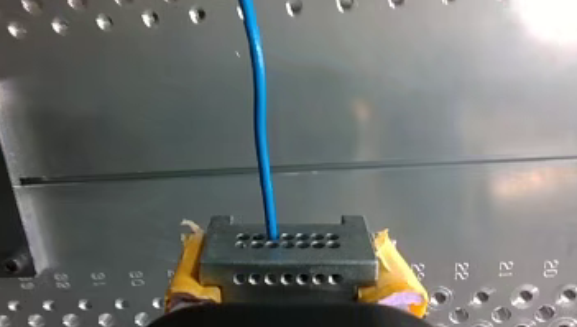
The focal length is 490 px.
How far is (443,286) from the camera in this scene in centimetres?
23.8

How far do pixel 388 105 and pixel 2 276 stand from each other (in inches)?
8.20

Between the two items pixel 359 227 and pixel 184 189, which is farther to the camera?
pixel 184 189

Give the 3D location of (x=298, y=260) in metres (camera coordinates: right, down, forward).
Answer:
(0.002, 0.022, 0.113)

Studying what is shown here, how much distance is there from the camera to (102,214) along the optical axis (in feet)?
0.78

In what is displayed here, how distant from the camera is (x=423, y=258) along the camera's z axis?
9.21 inches

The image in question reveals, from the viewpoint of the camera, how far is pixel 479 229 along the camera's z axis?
0.745ft

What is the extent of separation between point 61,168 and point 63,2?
7.5 centimetres

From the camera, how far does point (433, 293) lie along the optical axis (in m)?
0.24

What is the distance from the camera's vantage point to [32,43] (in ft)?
0.70

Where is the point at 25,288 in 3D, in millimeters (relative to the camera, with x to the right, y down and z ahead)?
(-138, 66, 256)

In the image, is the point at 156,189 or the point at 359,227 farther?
the point at 156,189

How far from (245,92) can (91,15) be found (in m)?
0.07

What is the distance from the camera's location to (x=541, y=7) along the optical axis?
19.6 centimetres

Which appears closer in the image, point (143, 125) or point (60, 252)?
point (143, 125)

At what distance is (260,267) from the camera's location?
11.2cm

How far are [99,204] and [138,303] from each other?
5.7 cm
